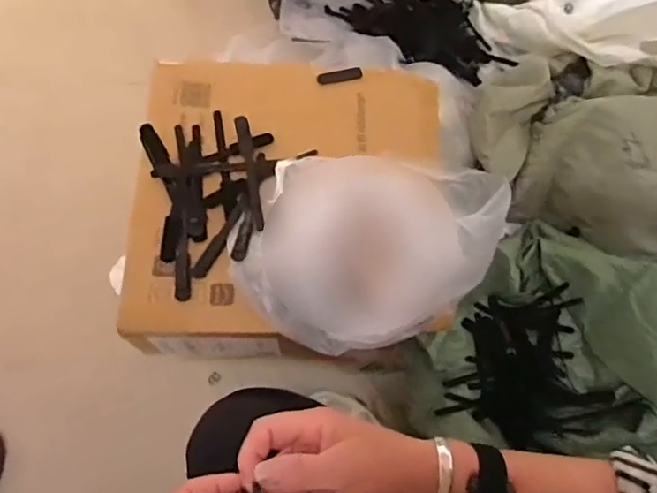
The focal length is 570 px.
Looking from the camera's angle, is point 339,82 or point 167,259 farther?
point 339,82

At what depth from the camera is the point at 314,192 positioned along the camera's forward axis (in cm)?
59.9

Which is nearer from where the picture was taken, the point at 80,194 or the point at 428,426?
the point at 428,426

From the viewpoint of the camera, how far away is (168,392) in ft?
3.518

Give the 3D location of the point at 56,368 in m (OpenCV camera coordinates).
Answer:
(-0.479, 0.217, 1.049)

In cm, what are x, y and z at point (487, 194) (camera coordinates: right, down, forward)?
(18.1, -5.9, 64.1)

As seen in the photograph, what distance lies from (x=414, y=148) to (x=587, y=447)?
20.43 inches

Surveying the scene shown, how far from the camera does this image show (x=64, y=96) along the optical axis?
1.010 metres

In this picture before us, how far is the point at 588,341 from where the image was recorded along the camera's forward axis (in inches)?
33.34

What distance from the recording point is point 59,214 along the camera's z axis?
1.052 meters

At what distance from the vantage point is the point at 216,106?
74.2 cm

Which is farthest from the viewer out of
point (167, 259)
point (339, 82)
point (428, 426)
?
point (428, 426)

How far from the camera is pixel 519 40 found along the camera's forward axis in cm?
107.7

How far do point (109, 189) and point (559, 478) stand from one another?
0.918 m

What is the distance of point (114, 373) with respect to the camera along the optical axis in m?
1.073

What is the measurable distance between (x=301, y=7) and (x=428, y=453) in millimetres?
1078

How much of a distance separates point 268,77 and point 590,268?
53.9 centimetres

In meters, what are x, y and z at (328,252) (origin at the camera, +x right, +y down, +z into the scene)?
(0.001, 0.006, 0.591)

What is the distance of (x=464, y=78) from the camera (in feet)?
3.499

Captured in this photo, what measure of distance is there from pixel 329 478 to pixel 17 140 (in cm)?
89.2

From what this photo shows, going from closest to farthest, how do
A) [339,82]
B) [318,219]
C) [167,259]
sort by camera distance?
[318,219]
[167,259]
[339,82]

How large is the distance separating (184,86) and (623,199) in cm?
66.3

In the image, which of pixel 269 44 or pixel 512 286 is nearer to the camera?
pixel 512 286
